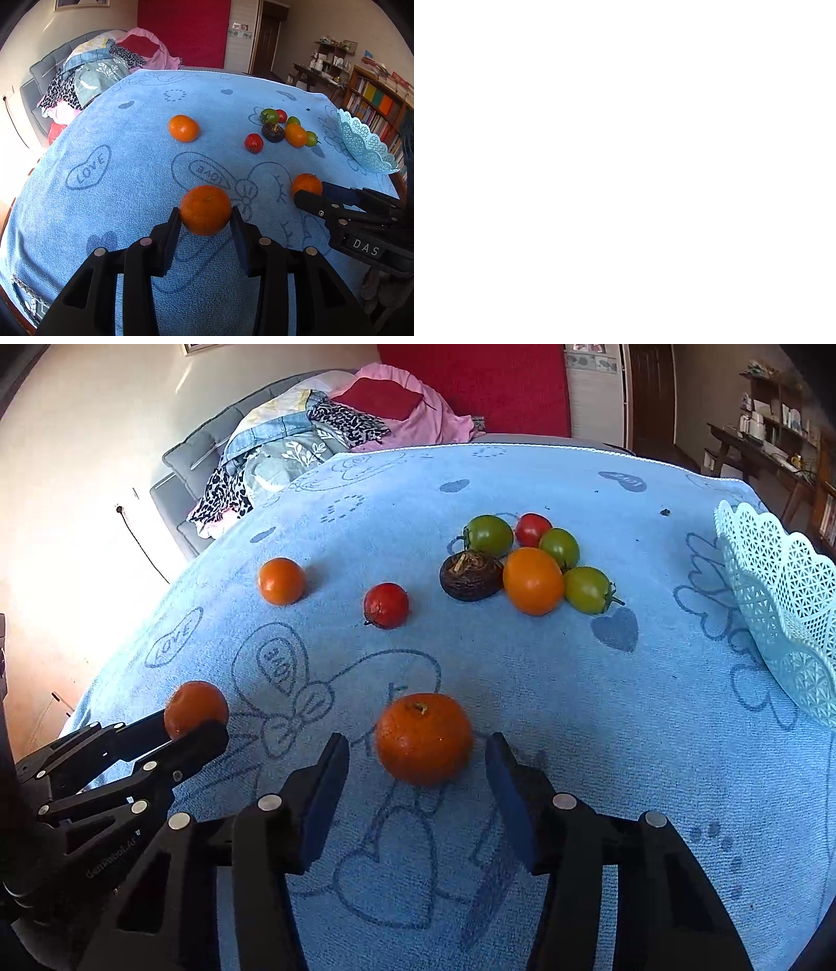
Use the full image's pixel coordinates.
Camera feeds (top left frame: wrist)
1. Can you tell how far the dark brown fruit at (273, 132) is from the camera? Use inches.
9 inches
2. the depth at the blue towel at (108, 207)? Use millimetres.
135 millimetres
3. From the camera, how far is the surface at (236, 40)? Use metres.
2.36 metres
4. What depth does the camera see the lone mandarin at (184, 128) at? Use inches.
8 inches
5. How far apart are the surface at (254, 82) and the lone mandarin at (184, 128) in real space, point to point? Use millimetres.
401 millimetres
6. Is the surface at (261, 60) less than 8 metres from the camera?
yes
